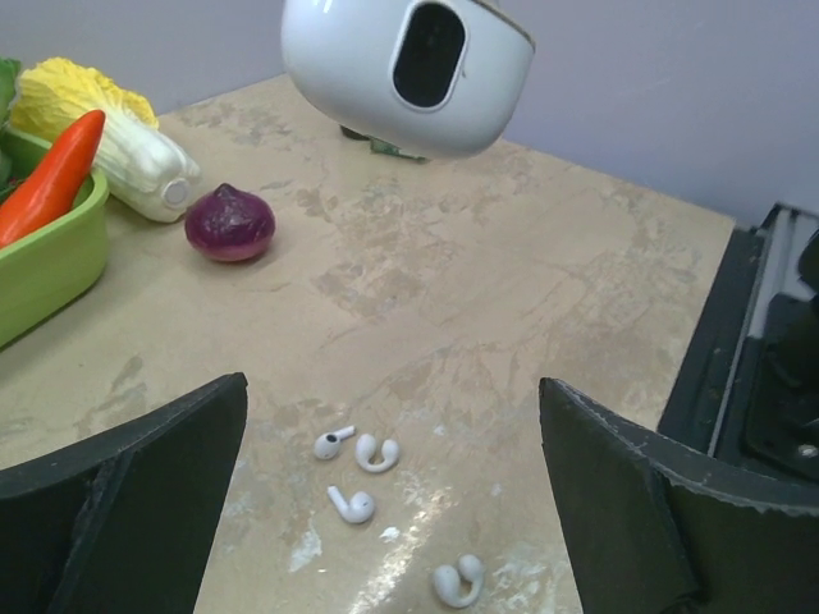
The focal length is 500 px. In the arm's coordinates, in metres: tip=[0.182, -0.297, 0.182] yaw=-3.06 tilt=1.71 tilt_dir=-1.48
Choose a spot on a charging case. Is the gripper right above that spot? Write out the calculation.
Charging case: at (422, 76)
Spot straight below the gripper: (383, 605)
Gap right in the image ≈ 0.005 m
Gap up in the image ≈ 0.010 m
Image right, in the arm's axes = (cos(yaw), sin(yaw)) = (cos(-3.06), sin(-3.06)) = (-0.997, -0.082)
Image up, in the arm's axes = (-sin(yaw), cos(yaw)) = (0.082, -0.997)
Move = gap right × image right + gap up × image up = 0.005 × (-0.997, -0.082) + 0.010 × (0.082, -0.997) = (-0.004, -0.010) m
New position = tip + move = (0.182, -0.297) + (-0.004, -0.010) = (0.178, -0.307) m
Distance to move = √((-0.004)² + (-0.010)²) = 0.011 m
Lined up (within 0.02 m)? 0.011 < 0.02, so yes
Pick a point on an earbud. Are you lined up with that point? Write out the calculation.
Earbud: at (360, 511)
Spot straight below the gripper: (383, 605)
Gap right in the image ≈ -0.015 m
Gap up in the image ≈ 0.044 m
Image right, in the arm's axes = (cos(yaw), sin(yaw)) = (cos(-3.06), sin(-3.06)) = (-0.997, -0.082)
Image up, in the arm's axes = (-sin(yaw), cos(yaw)) = (0.082, -0.997)
Move = gap right × image right + gap up × image up = -0.015 × (-0.997, -0.082) + 0.044 × (0.082, -0.997) = (0.019, -0.043) m
New position = tip + move = (0.182, -0.297) + (0.019, -0.043) = (0.201, -0.340) m
Distance to move = √(0.019² + (-0.043)²) = 0.047 m
Lined up (within 0.02 m)? 0.047 ≥ 0.02, so no
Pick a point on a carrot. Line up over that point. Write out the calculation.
Carrot: at (44, 197)
Spot straight below the gripper: (383, 605)
Gap right in the image ≈ -0.262 m
Gap up in the image ≈ 0.238 m
Image right, in the arm's axes = (cos(yaw), sin(yaw)) = (cos(-3.06), sin(-3.06)) = (-0.997, -0.082)
Image up, in the arm's axes = (-sin(yaw), cos(yaw)) = (0.082, -0.997)
Move = gap right × image right + gap up × image up = -0.262 × (-0.997, -0.082) + 0.238 × (0.082, -0.997) = (0.281, -0.216) m
New position = tip + move = (0.182, -0.297) + (0.281, -0.216) = (0.463, -0.513) m
Distance to move = √(0.281² + (-0.216)²) = 0.354 m
Lined up before moving (within 0.02 m)? 0.354 ≥ 0.02, so no
